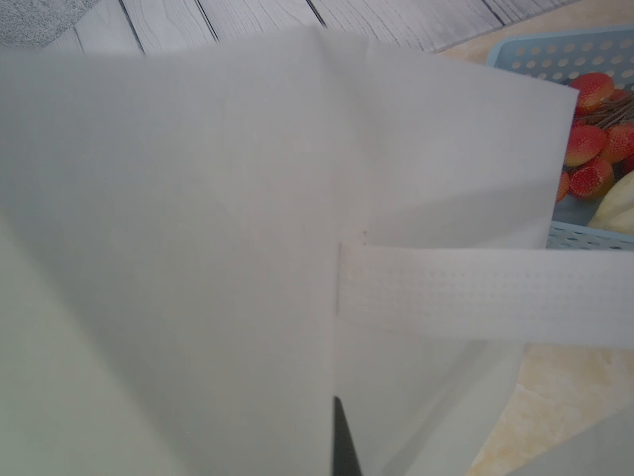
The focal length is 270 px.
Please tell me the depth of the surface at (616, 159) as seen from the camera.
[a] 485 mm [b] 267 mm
b

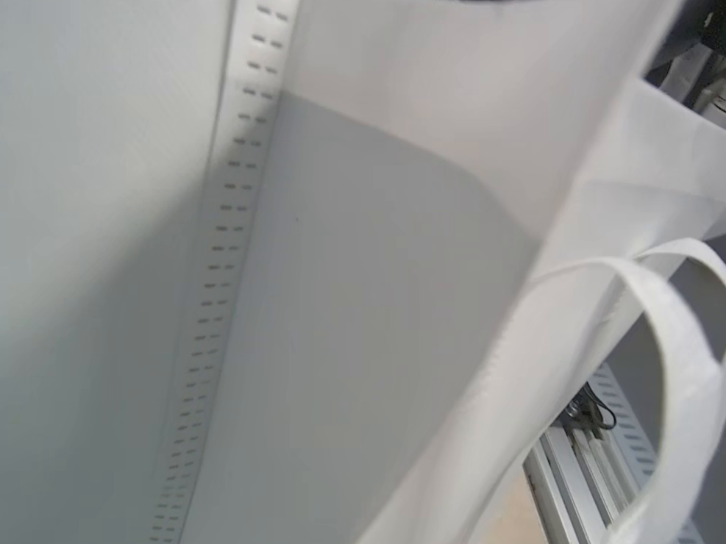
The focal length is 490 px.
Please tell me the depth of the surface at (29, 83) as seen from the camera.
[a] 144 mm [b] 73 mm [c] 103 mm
b

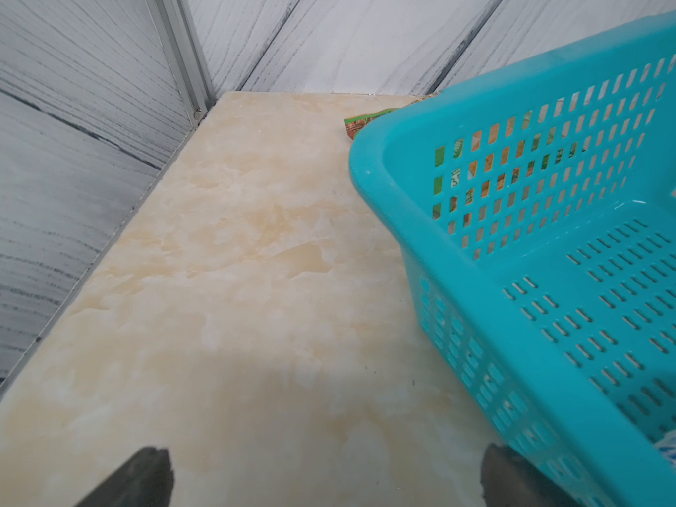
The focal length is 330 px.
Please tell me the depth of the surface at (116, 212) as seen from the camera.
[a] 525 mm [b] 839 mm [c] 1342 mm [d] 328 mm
d

